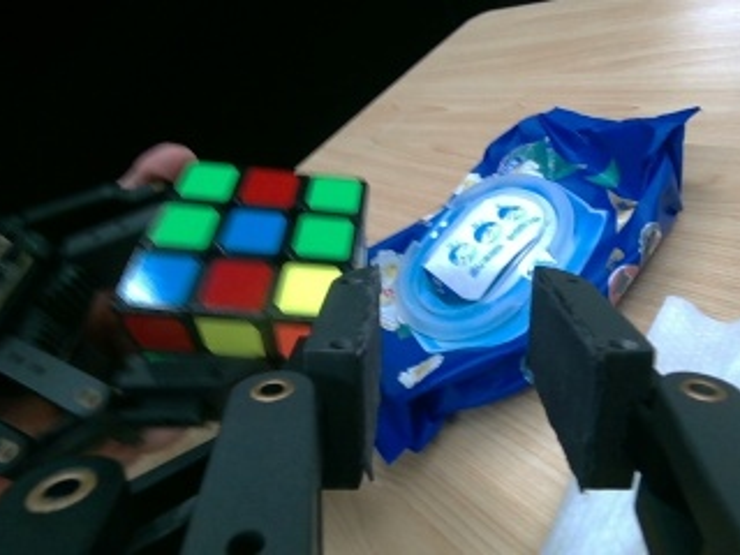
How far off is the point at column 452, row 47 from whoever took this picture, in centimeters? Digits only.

54.7

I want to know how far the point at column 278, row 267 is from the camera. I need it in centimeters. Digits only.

13.4

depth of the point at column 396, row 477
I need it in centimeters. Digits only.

21.6

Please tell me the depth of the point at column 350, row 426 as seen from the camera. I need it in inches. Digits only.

3.0

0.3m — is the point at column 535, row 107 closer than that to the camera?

No.

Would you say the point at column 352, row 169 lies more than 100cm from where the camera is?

No.

